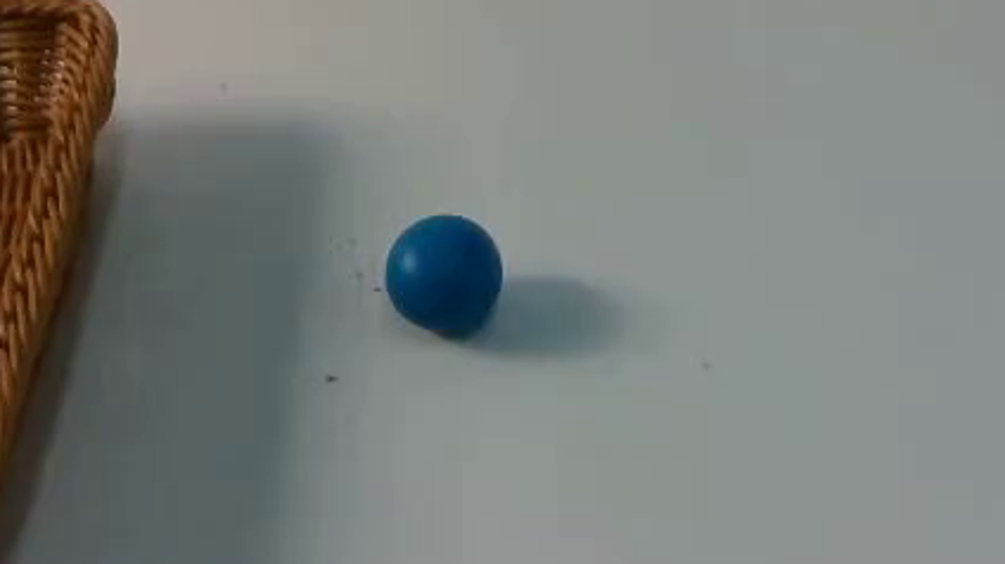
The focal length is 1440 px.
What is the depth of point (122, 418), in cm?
51.0
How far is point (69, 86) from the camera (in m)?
0.556
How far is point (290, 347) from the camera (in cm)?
52.9
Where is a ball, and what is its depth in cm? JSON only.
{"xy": [444, 276], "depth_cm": 49.9}
